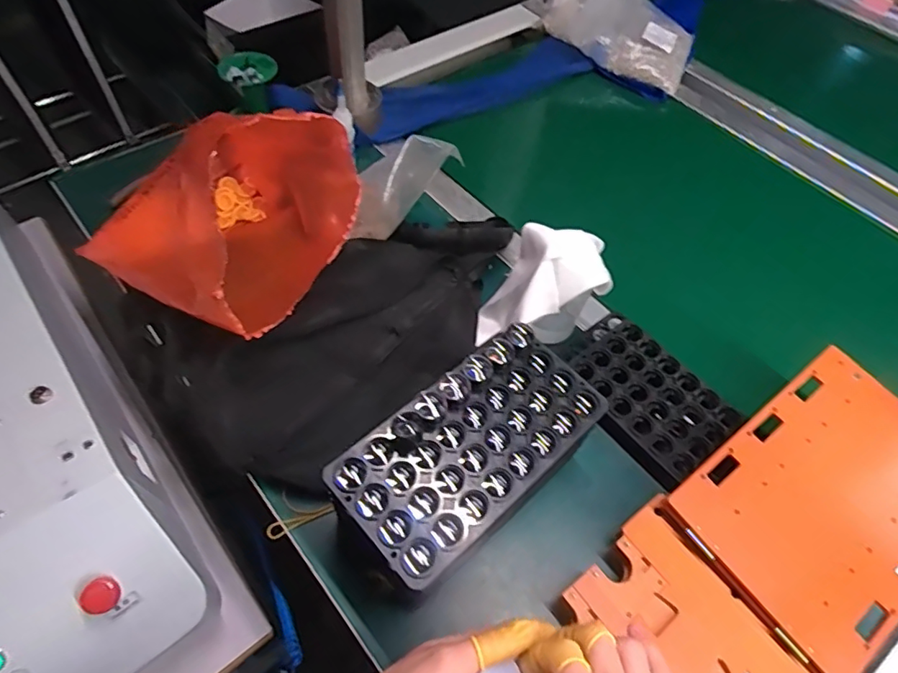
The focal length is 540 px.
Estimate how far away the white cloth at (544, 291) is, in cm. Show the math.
Edge pixels: (476, 345), (602, 241)
Real size ≈ 15.6 cm
Apparent size = √((602 − 476)² + (345 − 241)²) = 163 px
Depth = focal length × real size / apparent size = 540 × 15.6 / 163 = 51.7 cm
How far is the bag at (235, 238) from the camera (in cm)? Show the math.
Edge pixels: (332, 116), (161, 303)
Real size ≈ 24.2 cm
Apparent size = √((332 − 161)² + (303 − 116)²) = 253 px
Depth = focal length × real size / apparent size = 540 × 24.2 / 253 = 51.7 cm
